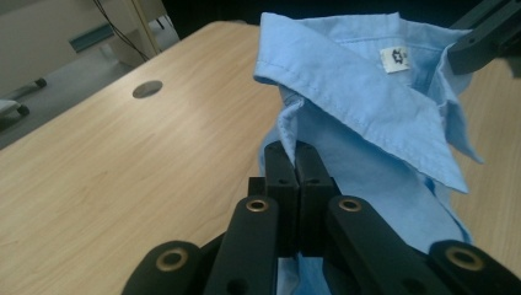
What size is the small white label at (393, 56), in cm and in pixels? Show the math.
Physical span ≈ 1.4 cm
Edge pixels: (392, 47), (397, 71)
Span in pixels = √((397 - 392)² + (71 - 47)²) = 25 px
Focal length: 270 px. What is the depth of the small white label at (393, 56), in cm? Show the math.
Distance = focal length × physical span / span in pixels = 270 × 1.4 / 25 = 15.1 cm
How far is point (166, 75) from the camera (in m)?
0.447
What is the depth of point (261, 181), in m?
0.097
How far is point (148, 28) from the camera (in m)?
1.470
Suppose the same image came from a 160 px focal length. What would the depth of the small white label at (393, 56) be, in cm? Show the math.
Distance = focal length × physical span / span in pixels = 160 × 1.4 / 25 = 9.0 cm
